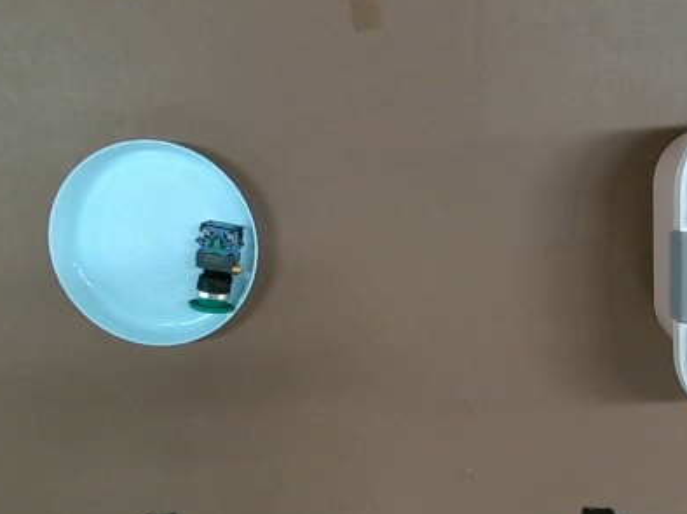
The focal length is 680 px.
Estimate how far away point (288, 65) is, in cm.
58.5
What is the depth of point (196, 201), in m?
0.61
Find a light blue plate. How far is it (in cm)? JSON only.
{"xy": [129, 211], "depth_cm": 60.8}
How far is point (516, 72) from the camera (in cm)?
58.6
